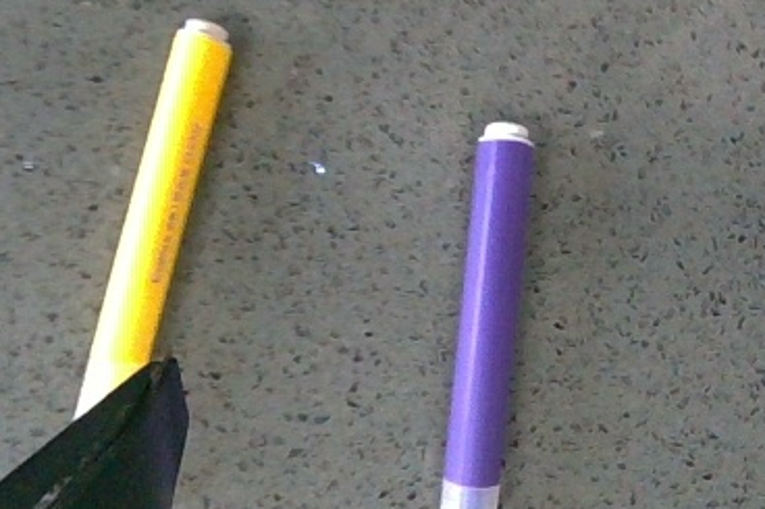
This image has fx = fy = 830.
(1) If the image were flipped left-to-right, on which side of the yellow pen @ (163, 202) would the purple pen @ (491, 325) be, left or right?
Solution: left
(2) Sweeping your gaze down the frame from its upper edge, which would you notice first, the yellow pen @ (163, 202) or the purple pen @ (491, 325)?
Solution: the yellow pen
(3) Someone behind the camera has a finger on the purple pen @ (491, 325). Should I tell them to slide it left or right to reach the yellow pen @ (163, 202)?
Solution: left
